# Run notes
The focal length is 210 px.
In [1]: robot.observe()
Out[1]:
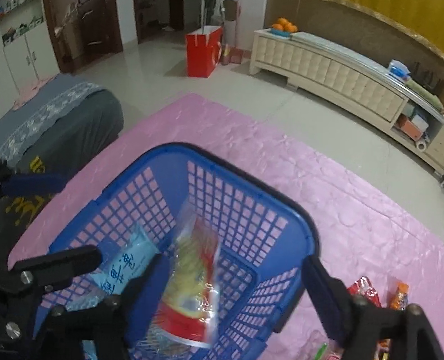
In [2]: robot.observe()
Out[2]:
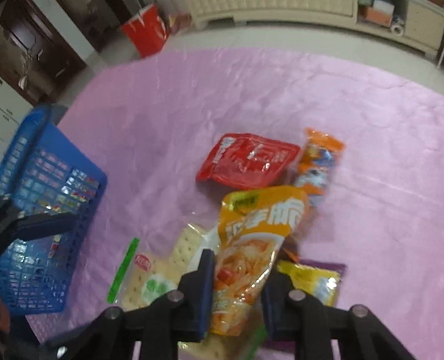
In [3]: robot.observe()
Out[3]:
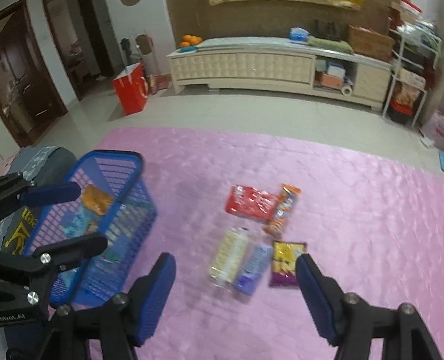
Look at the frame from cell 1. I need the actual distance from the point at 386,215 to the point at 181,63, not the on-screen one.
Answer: Around 192.1 centimeters
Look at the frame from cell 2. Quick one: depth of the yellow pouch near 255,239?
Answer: Around 10.3 centimeters
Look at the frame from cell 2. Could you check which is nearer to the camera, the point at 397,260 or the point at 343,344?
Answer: The point at 343,344
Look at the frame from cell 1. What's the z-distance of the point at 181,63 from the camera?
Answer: Around 169.4 centimeters
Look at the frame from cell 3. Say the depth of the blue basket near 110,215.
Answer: Around 24.9 centimeters
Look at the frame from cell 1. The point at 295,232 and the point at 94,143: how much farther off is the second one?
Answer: Around 41.8 centimeters
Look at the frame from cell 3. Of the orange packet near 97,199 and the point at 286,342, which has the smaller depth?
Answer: The point at 286,342
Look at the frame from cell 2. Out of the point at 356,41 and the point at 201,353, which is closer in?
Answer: The point at 201,353
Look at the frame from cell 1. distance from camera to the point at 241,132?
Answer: Around 40.7 centimeters
